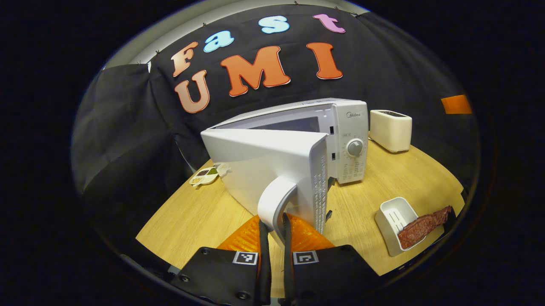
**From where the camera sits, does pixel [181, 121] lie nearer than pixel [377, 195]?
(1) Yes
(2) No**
2

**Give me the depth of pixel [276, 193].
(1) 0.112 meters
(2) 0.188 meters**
1

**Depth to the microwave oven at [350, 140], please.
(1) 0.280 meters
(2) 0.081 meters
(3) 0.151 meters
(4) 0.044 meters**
1

